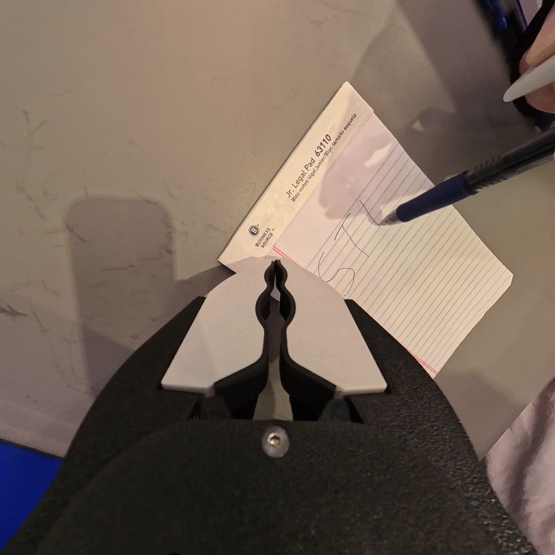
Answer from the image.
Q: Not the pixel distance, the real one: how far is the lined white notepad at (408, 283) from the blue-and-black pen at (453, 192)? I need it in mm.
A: 85 mm
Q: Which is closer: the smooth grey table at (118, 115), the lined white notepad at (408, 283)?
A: the smooth grey table
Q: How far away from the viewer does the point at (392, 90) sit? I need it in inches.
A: 5.7 in
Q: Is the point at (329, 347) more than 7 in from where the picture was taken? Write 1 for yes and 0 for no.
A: 0
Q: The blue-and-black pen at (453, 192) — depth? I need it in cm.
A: 10.8 cm
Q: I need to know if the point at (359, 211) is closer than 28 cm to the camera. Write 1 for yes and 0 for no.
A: 1
